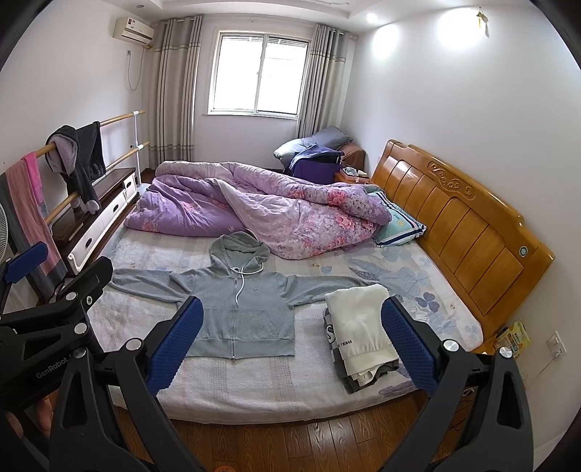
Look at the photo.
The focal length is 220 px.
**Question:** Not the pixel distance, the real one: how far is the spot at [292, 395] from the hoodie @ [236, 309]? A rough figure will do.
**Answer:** 391 mm

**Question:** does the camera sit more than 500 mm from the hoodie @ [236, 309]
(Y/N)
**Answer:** Y

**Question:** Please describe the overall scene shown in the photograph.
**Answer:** The photograph shows a bedroom with a large bed, on which a grey zip-front garment is spread out near folded items and a crumpled floral quilt. A window with curtains is at the back of the room, and clothes hang over a rail on the left. Black gripper parts are visible in the foreground.

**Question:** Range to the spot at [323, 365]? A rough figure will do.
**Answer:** 670 mm

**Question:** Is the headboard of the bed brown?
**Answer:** Yes, the headboard is brown.

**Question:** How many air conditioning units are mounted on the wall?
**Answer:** One unit.

